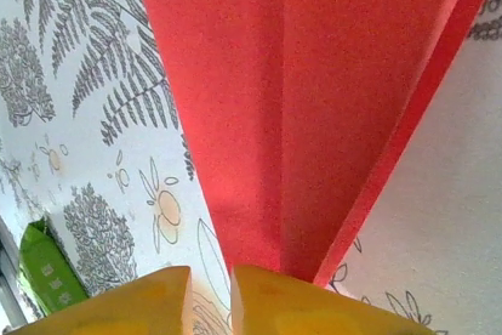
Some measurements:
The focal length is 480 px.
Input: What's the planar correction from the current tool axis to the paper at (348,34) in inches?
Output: 0.8 inches to the right / 2.0 inches up.
